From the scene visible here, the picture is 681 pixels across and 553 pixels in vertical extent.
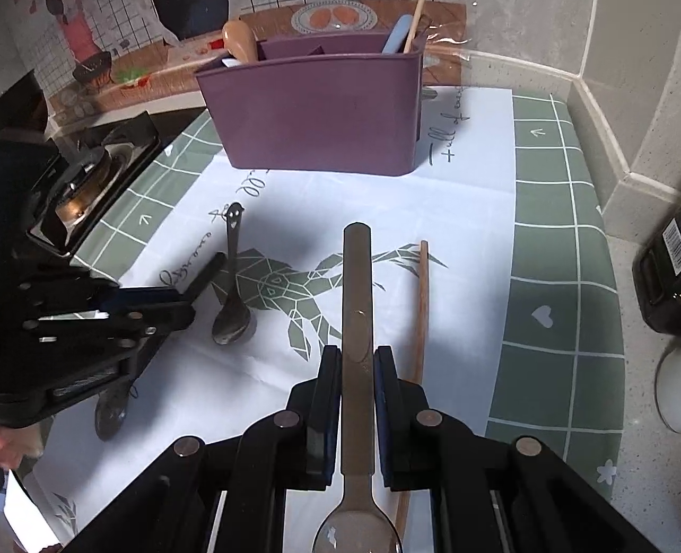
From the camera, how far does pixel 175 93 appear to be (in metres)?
0.484

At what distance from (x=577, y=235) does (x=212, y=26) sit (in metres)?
0.544

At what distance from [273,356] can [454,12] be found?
39.5 cm

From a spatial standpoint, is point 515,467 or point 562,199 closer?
point 515,467

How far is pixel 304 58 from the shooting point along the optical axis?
0.189m

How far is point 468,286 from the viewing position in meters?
0.198

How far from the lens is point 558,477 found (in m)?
0.051

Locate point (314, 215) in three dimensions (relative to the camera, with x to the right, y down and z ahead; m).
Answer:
(-0.020, -0.048, 0.252)

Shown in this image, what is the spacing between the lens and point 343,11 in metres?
0.308

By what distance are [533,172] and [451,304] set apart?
0.148 meters

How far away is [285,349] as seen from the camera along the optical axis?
7.61 inches

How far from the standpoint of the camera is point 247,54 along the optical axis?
244 millimetres

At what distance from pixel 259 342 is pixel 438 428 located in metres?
0.146

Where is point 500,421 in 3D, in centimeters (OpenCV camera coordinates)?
(8.5, 7.9, 14.8)

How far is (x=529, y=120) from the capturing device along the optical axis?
0.267 metres

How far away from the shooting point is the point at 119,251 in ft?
0.860

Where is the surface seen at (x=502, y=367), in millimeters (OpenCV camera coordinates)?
(92, 53, 165)

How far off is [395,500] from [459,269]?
14.8 centimetres

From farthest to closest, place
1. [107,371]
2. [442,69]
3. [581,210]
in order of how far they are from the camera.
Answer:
[442,69] → [581,210] → [107,371]

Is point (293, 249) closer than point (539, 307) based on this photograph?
No

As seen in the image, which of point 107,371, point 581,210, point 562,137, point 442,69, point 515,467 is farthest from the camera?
point 442,69

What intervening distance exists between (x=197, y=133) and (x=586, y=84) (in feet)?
1.516
